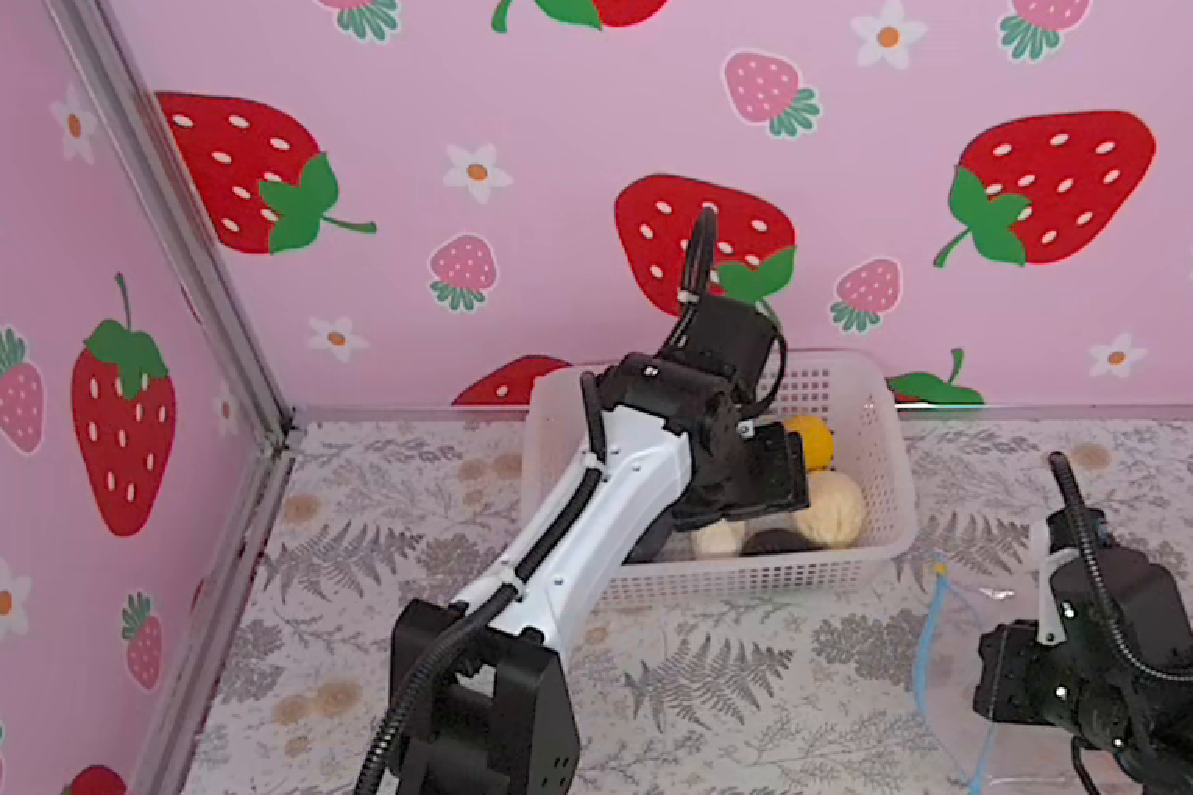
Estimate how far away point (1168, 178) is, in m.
1.065
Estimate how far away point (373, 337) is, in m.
1.209
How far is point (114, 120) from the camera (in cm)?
96.6
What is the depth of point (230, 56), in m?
0.975
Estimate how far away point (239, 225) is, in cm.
109.6
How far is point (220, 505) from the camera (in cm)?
120.6
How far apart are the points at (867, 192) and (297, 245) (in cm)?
55.8
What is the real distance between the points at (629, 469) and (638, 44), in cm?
46.3
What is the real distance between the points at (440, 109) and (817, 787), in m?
0.683
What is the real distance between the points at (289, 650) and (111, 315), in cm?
33.1
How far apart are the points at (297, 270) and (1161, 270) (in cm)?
86.2
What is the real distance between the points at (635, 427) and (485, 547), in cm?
47.5
